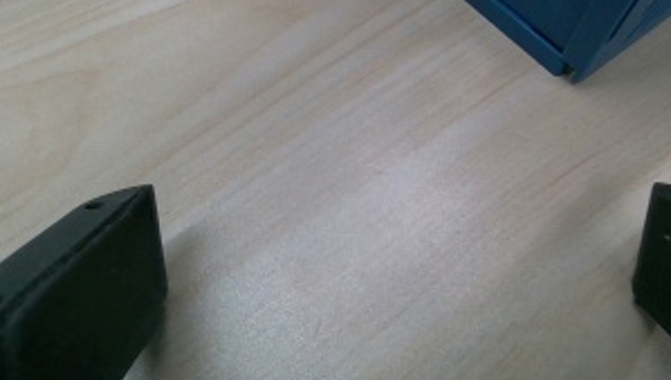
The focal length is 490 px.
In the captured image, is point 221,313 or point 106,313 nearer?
point 106,313

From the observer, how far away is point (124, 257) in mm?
75

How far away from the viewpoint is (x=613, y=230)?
102 mm

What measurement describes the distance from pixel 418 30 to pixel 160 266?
0.086 m

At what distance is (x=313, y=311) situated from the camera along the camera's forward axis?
9.8 cm

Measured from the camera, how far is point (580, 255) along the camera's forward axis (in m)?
0.100

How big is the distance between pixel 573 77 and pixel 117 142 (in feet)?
0.357

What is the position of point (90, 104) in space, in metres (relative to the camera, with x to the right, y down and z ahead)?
(-0.059, -0.021, 0.119)

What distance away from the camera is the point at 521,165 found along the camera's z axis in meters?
0.109

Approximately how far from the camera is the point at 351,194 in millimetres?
108

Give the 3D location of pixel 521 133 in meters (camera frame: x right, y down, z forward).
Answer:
(0.044, -0.013, 0.112)

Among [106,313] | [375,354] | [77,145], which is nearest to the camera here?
[106,313]

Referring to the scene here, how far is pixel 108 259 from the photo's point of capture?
7.1 centimetres

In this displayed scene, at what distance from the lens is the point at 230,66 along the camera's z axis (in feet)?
0.403

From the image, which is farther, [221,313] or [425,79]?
[425,79]

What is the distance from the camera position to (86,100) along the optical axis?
0.120 metres

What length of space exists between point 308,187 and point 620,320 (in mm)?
69

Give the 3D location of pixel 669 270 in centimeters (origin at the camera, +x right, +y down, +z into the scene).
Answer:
(5.2, 1.3, 7.5)

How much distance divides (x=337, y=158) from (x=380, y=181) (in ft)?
0.036

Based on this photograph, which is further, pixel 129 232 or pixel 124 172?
pixel 124 172

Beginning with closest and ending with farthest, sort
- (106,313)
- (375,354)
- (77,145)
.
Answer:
(106,313), (375,354), (77,145)

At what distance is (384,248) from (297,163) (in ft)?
0.091

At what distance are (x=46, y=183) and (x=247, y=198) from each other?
0.151 feet
